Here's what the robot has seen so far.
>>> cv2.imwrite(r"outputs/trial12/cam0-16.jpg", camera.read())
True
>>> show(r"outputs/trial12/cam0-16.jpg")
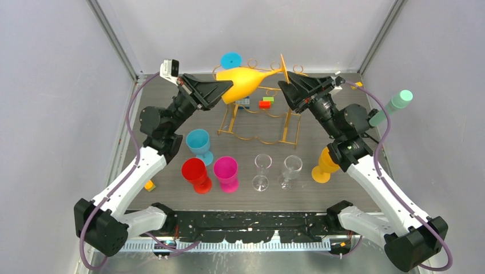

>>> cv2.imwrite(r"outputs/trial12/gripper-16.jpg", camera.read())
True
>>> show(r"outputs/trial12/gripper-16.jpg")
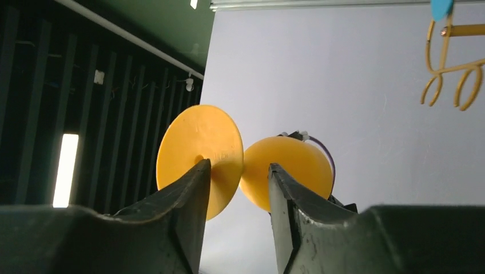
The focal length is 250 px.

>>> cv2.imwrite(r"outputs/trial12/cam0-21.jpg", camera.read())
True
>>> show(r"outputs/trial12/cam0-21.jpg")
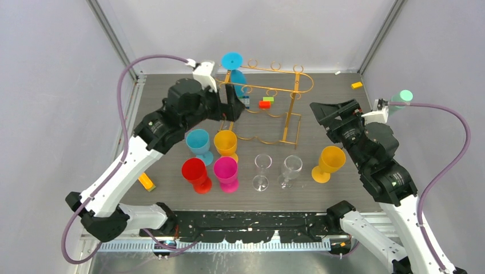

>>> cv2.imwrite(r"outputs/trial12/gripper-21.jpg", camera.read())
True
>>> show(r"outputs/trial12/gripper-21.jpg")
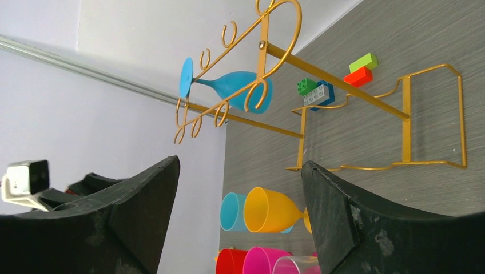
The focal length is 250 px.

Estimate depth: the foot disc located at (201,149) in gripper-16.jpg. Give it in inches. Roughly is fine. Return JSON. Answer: {"answer_in": 6}
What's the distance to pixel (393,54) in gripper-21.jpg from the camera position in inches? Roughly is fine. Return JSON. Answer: {"answer_in": 19}
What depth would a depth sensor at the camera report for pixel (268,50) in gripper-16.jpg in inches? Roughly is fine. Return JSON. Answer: {"answer_in": 34}
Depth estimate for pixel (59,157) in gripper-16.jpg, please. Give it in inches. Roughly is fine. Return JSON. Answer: {"answer_in": 59}
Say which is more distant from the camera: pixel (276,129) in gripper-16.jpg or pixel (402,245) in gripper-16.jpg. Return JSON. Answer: {"answer": "pixel (276,129) in gripper-16.jpg"}
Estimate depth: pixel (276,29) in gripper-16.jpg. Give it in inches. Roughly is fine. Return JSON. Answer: {"answer_in": 34}
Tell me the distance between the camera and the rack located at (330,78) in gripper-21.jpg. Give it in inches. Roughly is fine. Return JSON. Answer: {"answer_in": 12}
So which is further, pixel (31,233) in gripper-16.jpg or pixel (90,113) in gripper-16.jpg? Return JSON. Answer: {"answer": "pixel (90,113) in gripper-16.jpg"}
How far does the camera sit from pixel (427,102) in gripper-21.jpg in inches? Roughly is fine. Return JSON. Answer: {"answer_in": 16}
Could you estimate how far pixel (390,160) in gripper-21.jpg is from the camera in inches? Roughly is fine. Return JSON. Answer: {"answer_in": 17}
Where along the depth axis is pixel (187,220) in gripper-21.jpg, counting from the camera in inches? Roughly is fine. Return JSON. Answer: {"answer_in": 36}
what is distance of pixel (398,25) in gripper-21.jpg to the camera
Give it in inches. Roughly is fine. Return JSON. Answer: {"answer_in": 20}
